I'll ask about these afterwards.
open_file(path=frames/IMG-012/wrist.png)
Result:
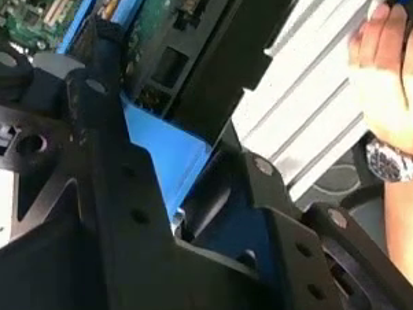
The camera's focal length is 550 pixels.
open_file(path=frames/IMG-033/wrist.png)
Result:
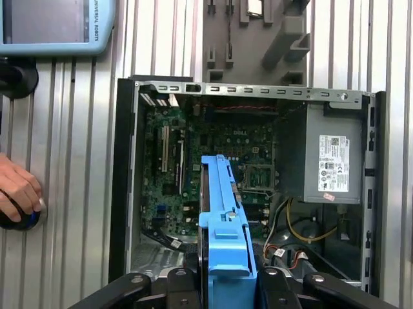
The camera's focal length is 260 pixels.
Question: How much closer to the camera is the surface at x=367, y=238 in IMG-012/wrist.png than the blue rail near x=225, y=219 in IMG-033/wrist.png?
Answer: 26mm

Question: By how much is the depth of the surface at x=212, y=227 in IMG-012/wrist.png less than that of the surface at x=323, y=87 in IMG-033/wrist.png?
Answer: 393mm

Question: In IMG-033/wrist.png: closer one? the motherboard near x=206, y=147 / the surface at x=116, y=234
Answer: The surface at x=116, y=234

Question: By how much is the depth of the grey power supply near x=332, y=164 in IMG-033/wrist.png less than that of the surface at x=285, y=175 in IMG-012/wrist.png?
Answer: 265mm

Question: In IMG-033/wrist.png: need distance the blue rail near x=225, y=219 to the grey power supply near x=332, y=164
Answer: 261mm

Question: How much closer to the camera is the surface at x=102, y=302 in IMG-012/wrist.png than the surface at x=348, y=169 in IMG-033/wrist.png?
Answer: 284mm

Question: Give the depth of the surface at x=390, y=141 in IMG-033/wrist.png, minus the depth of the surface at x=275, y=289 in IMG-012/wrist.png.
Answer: 425mm

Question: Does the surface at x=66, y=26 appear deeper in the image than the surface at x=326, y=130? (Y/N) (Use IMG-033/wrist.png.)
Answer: Y

